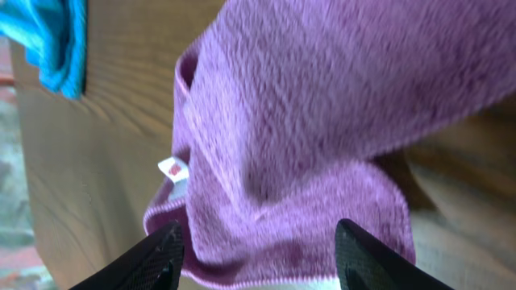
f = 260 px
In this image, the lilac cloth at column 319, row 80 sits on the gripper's right.
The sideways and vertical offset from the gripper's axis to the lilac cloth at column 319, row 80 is 2.6 cm to the right and 5.0 cm up.
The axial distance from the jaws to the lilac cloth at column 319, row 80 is 3.5 cm.
